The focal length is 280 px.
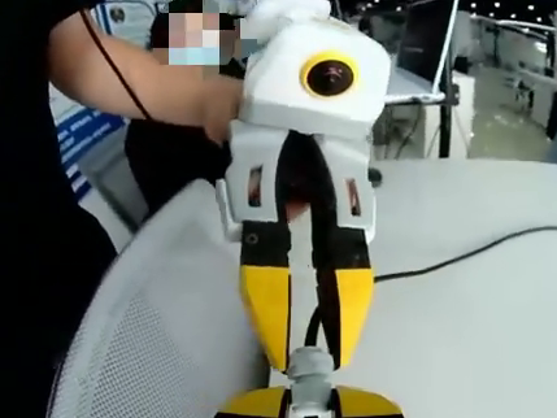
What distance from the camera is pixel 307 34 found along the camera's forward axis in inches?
4.23

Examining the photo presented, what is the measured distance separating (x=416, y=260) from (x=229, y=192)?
29.7 centimetres

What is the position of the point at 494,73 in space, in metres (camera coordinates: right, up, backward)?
(3.582, 2.599, -3.257)

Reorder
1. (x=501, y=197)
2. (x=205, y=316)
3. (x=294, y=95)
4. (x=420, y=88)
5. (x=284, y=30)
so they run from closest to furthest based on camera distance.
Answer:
(x=284, y=30), (x=294, y=95), (x=205, y=316), (x=501, y=197), (x=420, y=88)

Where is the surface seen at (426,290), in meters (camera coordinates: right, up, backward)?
(0.180, -0.094, -0.289)

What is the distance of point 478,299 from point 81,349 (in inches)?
16.40

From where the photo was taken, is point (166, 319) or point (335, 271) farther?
point (166, 319)

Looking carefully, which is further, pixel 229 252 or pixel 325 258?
pixel 229 252

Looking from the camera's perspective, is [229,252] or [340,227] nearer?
[340,227]

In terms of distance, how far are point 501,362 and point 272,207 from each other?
28.9cm

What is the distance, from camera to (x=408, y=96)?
48.0 cm

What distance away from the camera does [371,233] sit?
0.455 ft

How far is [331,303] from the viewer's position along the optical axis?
4.75 inches

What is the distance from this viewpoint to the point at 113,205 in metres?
0.735

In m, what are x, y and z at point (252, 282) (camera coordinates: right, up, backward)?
(-0.011, -0.031, -0.113)

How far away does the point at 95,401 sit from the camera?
137mm

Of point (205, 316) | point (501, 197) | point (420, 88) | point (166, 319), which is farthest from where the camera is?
point (420, 88)

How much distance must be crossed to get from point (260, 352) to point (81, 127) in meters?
1.545

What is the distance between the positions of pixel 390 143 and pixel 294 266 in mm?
2206

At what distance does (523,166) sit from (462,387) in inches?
22.83

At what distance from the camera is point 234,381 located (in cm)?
25.0

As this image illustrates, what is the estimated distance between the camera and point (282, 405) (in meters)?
0.079

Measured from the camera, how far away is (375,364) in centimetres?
23.3
